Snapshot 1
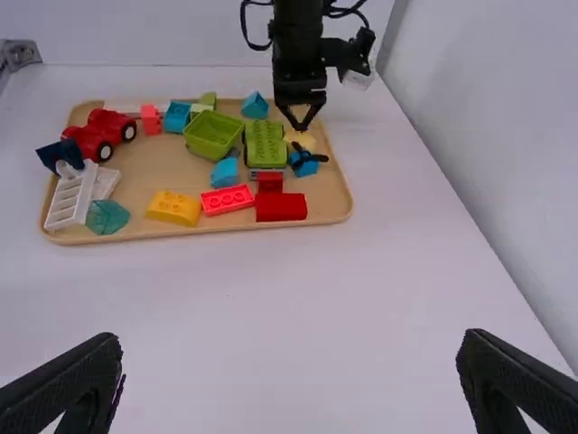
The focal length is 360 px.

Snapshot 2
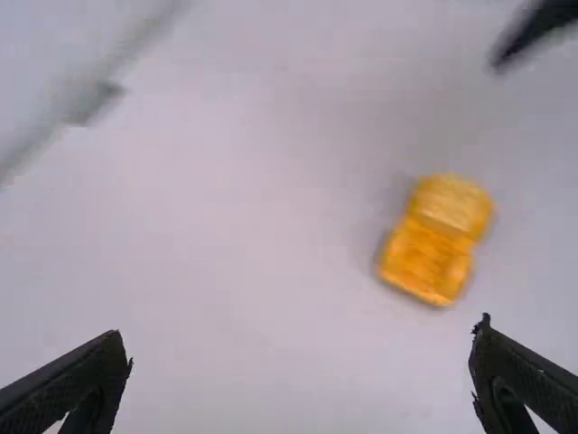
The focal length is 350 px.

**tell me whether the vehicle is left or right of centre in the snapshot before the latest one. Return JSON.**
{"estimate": "left"}

